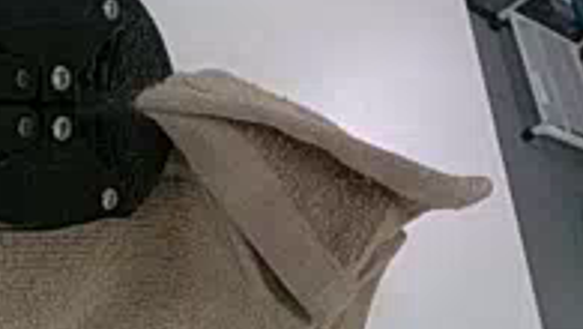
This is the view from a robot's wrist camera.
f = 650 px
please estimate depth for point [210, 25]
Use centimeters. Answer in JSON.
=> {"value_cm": 41.3}
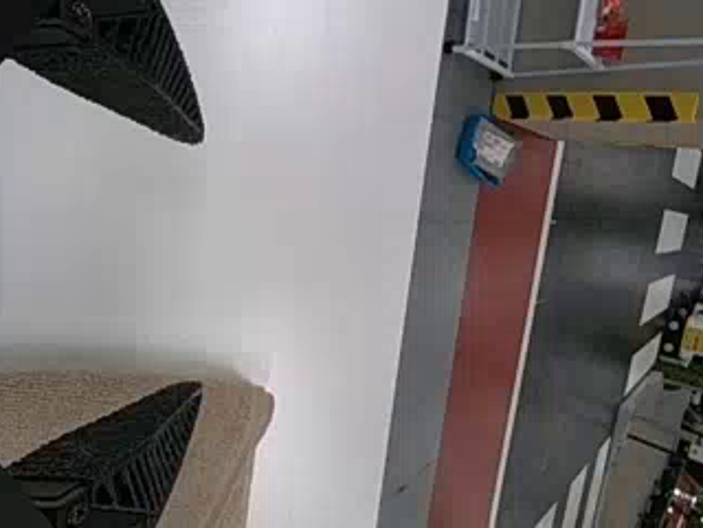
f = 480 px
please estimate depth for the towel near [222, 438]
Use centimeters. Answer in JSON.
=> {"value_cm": 33.5}
